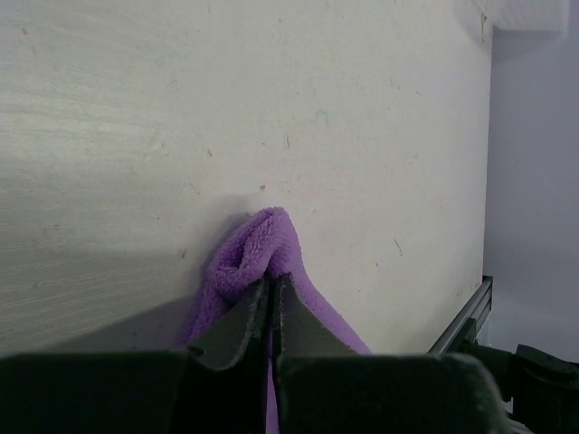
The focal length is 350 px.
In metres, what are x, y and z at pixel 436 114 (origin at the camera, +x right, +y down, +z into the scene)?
(0.151, -0.113, 0.375)

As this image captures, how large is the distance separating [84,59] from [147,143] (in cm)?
2.9

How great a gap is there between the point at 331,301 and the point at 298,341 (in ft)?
0.468

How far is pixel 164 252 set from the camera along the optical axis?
0.406 ft

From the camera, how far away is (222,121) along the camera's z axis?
0.142 meters

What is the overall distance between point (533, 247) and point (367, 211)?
22.64 inches

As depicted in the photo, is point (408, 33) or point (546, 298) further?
point (546, 298)

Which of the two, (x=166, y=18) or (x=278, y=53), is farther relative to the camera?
(x=278, y=53)

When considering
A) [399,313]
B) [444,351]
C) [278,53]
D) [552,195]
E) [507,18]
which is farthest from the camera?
[552,195]

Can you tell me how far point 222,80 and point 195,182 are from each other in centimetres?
4.3

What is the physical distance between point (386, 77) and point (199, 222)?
0.203 metres

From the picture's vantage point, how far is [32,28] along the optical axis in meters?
0.090

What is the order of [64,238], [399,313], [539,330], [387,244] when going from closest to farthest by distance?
[64,238] < [387,244] < [399,313] < [539,330]

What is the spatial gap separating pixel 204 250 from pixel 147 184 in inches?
1.37

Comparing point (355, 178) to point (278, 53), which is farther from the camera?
point (355, 178)

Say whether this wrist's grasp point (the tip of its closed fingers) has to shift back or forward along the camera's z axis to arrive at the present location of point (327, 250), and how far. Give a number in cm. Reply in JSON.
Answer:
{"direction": "forward", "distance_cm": 6.4}

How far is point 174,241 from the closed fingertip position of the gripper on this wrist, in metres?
0.045

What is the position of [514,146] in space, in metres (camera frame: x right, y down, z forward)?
(0.412, -0.138, 0.658)

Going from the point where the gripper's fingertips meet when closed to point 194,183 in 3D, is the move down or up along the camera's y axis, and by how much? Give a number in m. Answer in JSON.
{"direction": "up", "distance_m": 0.038}

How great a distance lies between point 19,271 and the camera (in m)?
0.090

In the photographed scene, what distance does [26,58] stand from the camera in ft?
0.293

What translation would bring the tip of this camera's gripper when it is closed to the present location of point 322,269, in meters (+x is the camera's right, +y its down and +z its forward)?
(0.024, 0.005, 0.060)

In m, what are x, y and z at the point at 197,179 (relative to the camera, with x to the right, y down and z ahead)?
(-0.037, -0.015, 0.134)

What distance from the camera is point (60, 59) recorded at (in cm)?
9.5

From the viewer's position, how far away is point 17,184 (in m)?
0.089

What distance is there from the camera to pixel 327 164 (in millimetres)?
207

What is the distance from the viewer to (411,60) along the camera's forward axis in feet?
1.007
